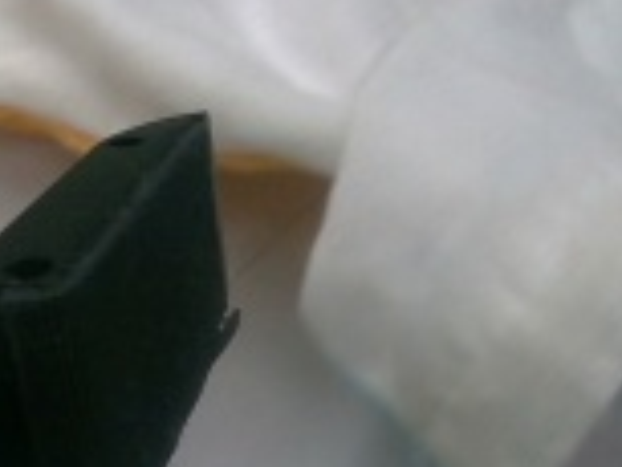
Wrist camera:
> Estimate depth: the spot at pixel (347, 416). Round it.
20 cm.
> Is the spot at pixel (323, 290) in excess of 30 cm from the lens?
No.
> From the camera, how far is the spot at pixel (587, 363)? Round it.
14 cm.
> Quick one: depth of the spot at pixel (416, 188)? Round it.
15 cm.
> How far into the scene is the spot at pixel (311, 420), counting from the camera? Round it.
20 cm.
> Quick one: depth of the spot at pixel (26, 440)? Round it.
8 cm.
